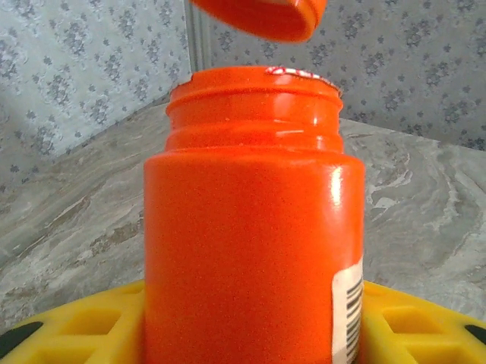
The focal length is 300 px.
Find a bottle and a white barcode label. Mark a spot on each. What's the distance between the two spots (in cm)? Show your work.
Bottle: pixel (255, 189), depth ≈ 4.9 cm
White barcode label: pixel (348, 280), depth ≈ 5.6 cm
Gap across the image ≈ 2.5 cm
Depth gap = 5.6 - 4.9 = 0.7 cm
Distance = sqrt(gap across the image^2 + depth gap^2) = sqrt(2.5^2 + 0.7^2) = 2.6 cm
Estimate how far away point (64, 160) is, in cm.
50.0
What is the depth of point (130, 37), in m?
0.578
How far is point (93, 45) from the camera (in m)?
0.513
